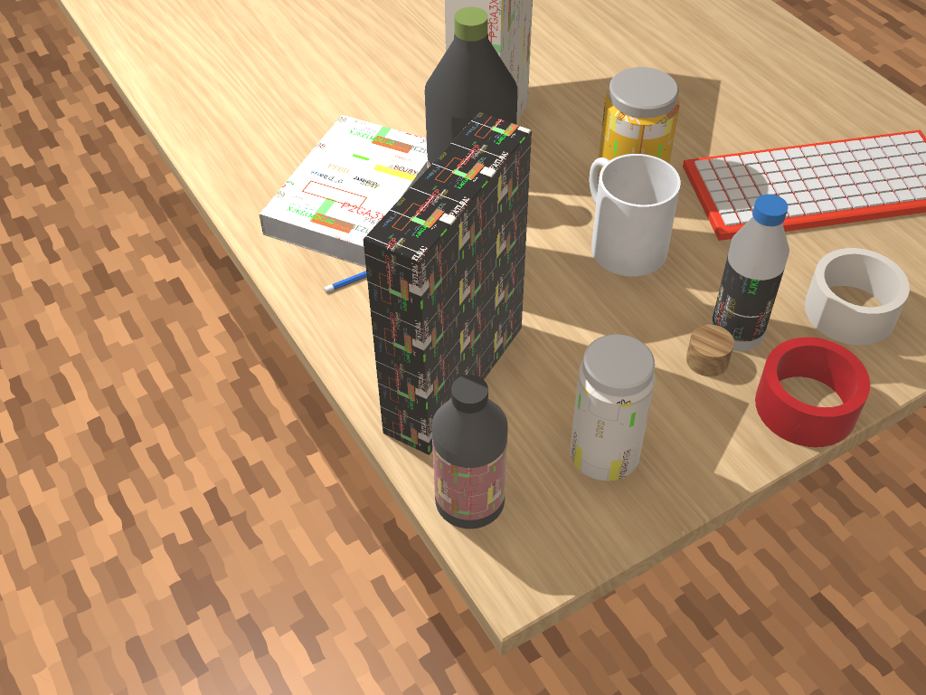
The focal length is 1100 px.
[request] At what distance from the camera does the box @ 448,274 appear? Measure in m.
[reply] 0.915
[request] For this image, determine the depth of the point at 468,420. Measure in m.
[reply] 0.899
[request] How far is the keyboard @ 815,182 from me, looking through this camera? Measure in m.
[reply] 1.275
[request] Of the point at 36,157 and the cylinder @ 710,350, which sits deeper in the scene?
[reply] point at 36,157
[request] Which one is closer up, the mug @ 632,226 or the point at 307,394?
[reply] mug @ 632,226
[request] Does the gap between the lens and the point at 818,387 exceed 0.6m? (yes/no)
[reply] Yes
